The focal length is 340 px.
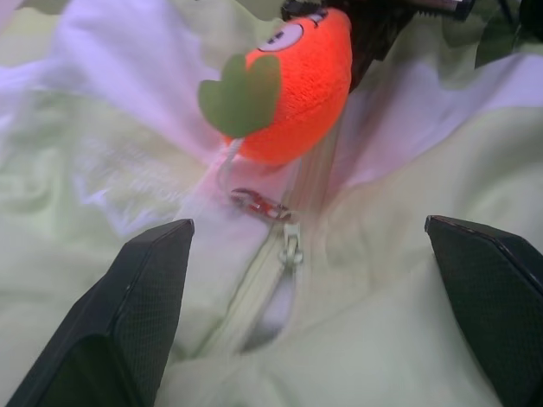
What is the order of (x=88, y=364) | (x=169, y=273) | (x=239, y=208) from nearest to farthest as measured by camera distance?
(x=88, y=364), (x=169, y=273), (x=239, y=208)

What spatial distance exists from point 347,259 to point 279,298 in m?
0.030

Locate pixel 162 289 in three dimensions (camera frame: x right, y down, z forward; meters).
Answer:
(-0.025, 0.019, 0.076)

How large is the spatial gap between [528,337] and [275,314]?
76mm

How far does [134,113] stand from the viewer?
7.36 inches

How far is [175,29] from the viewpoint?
0.684 ft

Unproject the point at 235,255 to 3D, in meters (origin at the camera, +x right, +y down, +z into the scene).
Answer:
(-0.014, 0.020, 0.133)

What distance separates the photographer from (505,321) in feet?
0.226

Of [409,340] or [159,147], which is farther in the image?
[159,147]

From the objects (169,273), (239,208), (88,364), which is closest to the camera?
(88,364)

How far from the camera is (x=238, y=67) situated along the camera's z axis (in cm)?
13.5

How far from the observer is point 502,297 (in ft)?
0.228

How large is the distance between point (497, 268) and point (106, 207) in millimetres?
146

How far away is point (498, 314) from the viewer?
7.1cm

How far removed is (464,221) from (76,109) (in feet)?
0.635

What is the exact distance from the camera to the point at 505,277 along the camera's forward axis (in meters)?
0.069

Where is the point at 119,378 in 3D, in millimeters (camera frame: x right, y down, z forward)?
(-27, 32, 60)

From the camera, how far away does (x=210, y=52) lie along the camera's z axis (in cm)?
21.4

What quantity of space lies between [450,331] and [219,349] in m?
0.068

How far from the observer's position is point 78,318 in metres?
0.060

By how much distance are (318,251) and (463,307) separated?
0.066 meters

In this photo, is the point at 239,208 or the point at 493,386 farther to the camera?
the point at 239,208

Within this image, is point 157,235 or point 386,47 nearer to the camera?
point 157,235
